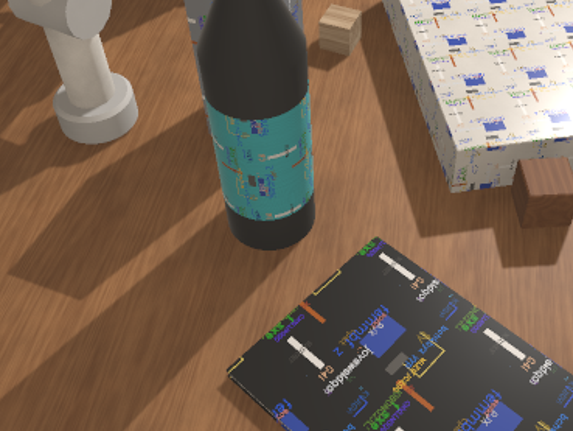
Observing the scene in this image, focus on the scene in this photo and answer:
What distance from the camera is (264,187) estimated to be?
1.916 ft

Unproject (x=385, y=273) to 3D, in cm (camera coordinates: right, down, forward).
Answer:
(8.0, 4.6, 61.1)

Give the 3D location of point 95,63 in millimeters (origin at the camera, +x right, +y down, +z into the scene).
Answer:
(-169, -136, 688)

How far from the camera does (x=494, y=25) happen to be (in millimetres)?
737

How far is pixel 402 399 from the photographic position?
54.2 cm

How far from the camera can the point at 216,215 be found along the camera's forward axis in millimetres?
674

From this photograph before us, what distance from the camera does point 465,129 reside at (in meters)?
0.65

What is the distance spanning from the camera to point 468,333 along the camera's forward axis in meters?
0.57

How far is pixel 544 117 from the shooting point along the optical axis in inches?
25.58

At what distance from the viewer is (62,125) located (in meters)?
0.73

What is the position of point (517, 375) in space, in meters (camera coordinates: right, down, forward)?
(0.168, 0.116, 0.546)

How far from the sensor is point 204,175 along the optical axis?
705 mm

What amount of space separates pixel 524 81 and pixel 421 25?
124 millimetres
